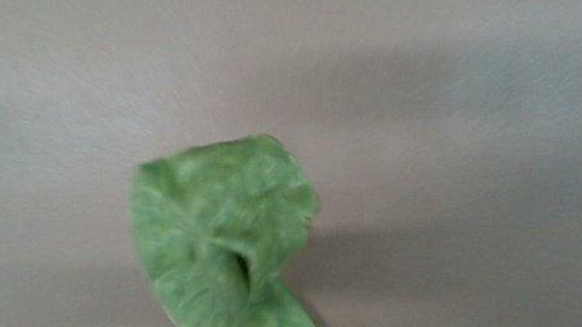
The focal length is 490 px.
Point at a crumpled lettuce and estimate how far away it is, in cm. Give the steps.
Position in the image: (223, 245)
Opposite edges: (142, 266), (295, 251)
Span in pixels = √((295 - 142)² + (266 - 251)²) = 154 px
Actual span ≈ 7.8 cm
Distance from the camera = focal length × actual span / span in pixels = 490 × 7.8 / 154 = 24.8 cm
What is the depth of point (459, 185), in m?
0.238
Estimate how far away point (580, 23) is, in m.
0.222
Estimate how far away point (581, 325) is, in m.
0.246
